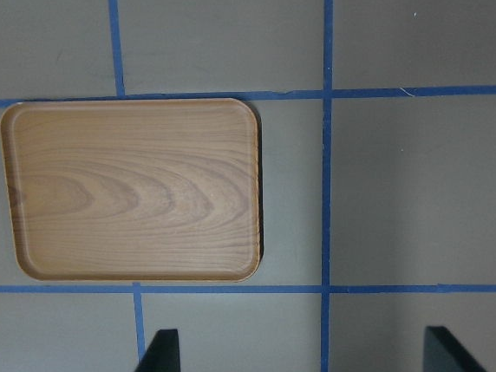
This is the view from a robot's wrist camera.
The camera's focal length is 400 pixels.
[INFO] hand-cam up/down offset from the tool axis to the tray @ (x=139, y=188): up 1.0 inches
[INFO] end effector lateral offset to the tray: left 6.8 inches
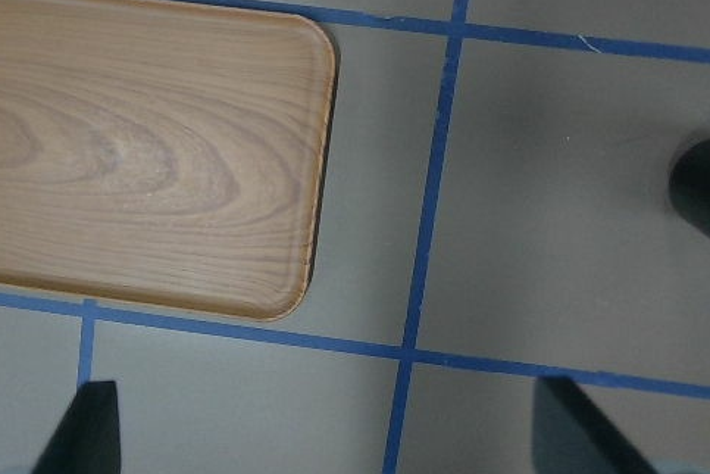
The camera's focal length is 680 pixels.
[INFO] hand-cam up/down offset from the tool axis to the tray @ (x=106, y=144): up 0.9 inches
[INFO] end effector lateral offset to the tray: left 5.3 inches
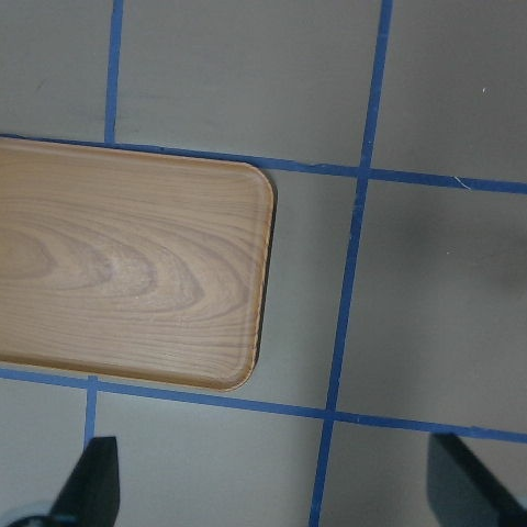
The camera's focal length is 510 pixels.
[INFO] hand-cam up/down offset from the tool axis to the tray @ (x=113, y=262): up 0.8 inches
[INFO] end effector lateral offset to the tray: left 5.1 inches
